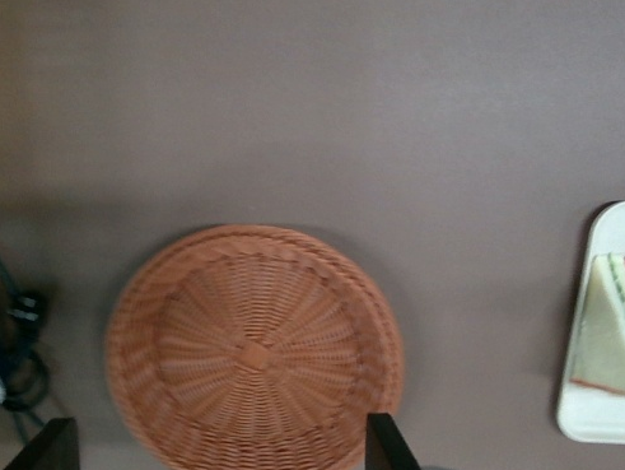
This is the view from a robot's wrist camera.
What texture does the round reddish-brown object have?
A woven wicker texture

Please report the distance between the lens and the reddish-brown wicker basket near (255, 357). (Unit: mm)
515 millimetres

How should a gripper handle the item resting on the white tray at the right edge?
Grip it lightly from the sides so it isn't squashed or pulled apart.

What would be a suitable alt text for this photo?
A round, empty basket sits on a grey surface, with a white tray partly in view on the right and dark cables on the left.

Say the depth of the point at (203, 312). (Unit: mm)
509 millimetres

For this image, determine the depth of the point at (52, 115). (Unit: mm)
481 millimetres

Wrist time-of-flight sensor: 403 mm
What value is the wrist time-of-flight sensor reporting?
403 mm

